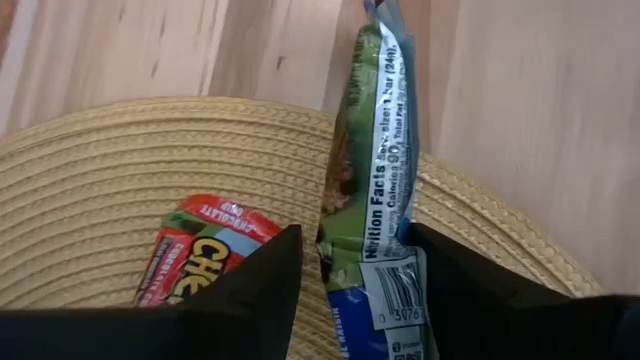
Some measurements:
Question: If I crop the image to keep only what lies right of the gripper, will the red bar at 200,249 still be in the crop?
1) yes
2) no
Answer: 2) no

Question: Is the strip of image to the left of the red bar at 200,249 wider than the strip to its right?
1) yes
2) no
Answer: 2) no

